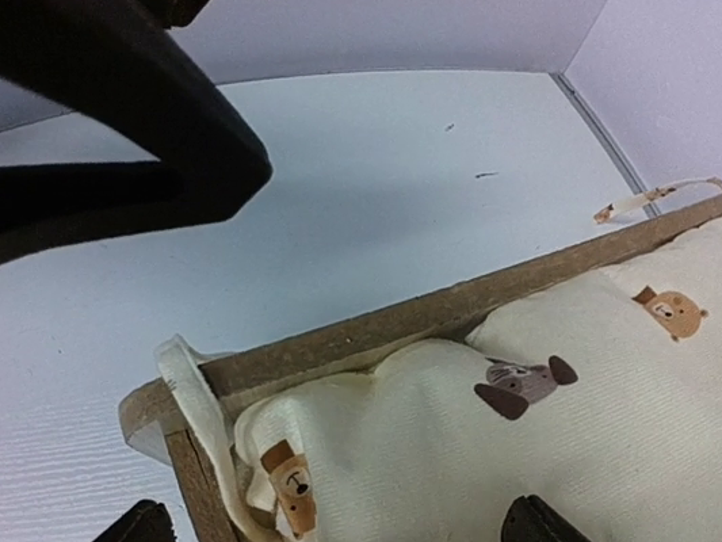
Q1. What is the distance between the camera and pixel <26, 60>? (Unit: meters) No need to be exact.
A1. Looks like 0.03 meters.

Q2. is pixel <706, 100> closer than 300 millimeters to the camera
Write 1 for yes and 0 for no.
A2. 0

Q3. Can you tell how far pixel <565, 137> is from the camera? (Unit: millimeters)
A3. Maybe 472 millimeters.

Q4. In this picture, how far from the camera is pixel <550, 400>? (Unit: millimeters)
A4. I'd say 120 millimeters.

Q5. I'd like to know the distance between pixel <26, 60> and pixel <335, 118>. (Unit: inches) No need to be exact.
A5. Roughly 16 inches.

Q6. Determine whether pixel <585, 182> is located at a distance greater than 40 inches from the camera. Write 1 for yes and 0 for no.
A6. 0

